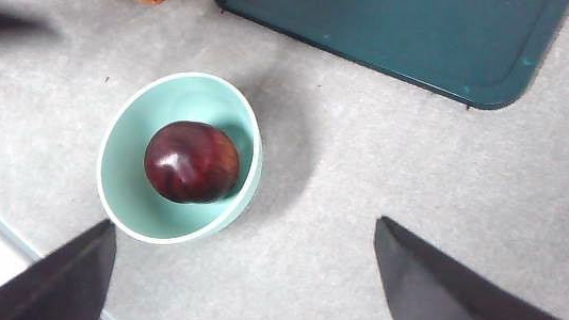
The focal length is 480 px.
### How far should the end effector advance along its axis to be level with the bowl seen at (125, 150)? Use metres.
0.212 metres

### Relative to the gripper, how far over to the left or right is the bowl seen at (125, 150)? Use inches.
left by 3.4 inches

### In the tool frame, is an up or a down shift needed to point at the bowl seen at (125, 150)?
down

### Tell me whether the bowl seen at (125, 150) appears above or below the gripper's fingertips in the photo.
above

